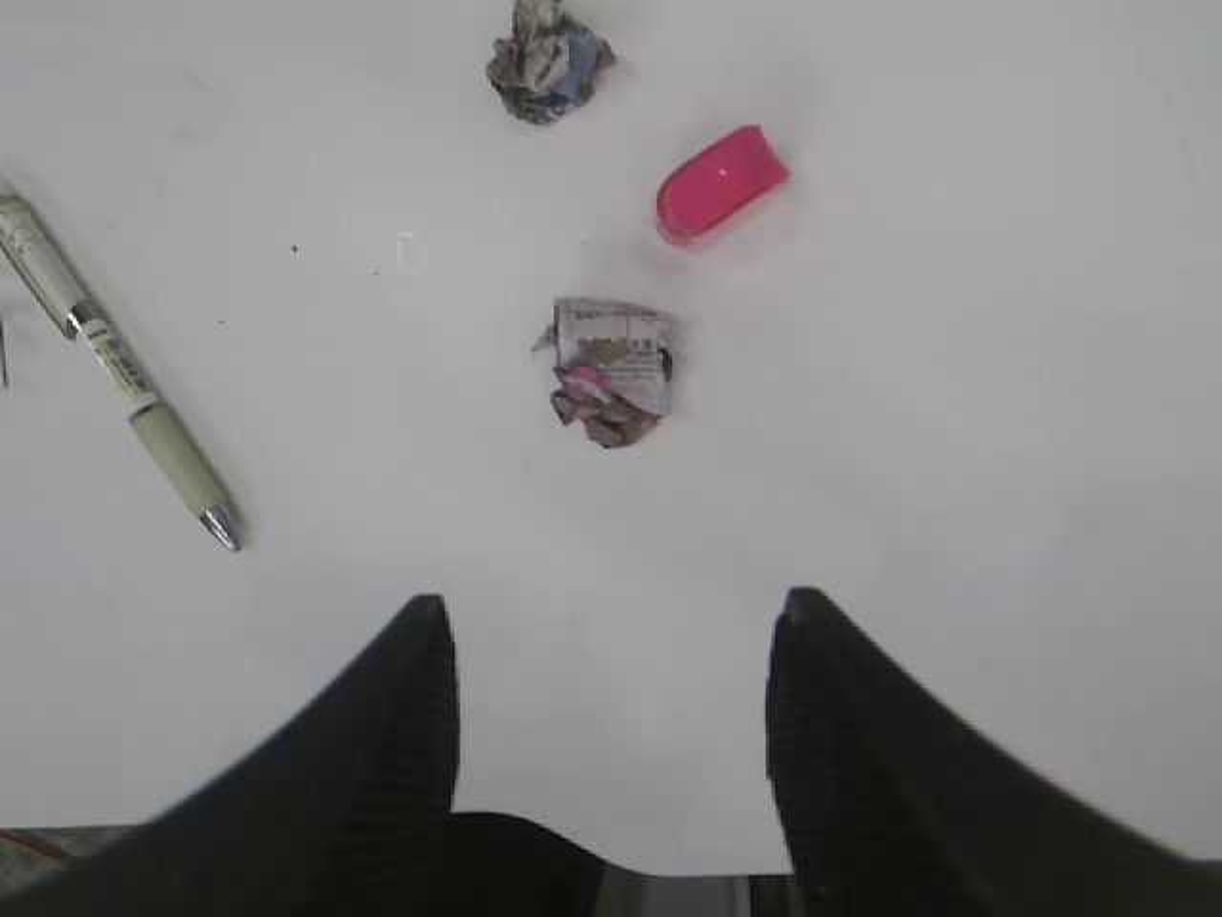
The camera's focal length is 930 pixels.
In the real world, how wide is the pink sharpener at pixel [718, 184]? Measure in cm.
~2.0cm
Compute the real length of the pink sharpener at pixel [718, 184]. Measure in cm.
~3.9cm
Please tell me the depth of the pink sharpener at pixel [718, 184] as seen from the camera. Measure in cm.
~25.6cm
